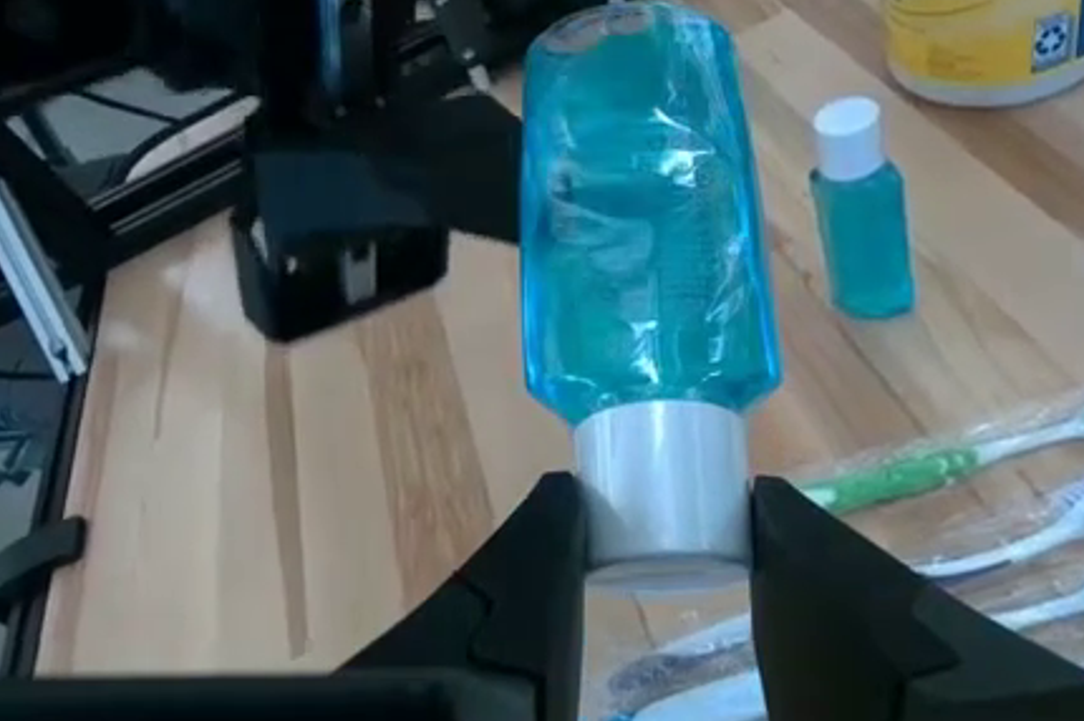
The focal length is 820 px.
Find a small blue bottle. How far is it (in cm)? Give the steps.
Position in the image: (858, 190)
Edges: (818, 216), (903, 201)
Apparent span = √((903 − 818)² + (216 − 201)²) = 86 px
True span ≈ 3.0 cm
Depth = focal length × true span ÷ apparent span = 820 × 3.0 ÷ 86 = 28.6 cm
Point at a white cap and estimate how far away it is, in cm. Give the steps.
Position in the image: (848, 124)
Edges: (846, 100), (852, 180)
Apparent span = √((852 − 846)² + (180 − 100)²) = 80 px
True span ≈ 2.8 cm
Depth = focal length × true span ÷ apparent span = 820 × 2.8 ÷ 80 = 28.7 cm
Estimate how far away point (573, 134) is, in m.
0.12
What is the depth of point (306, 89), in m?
0.18
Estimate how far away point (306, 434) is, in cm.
41.4
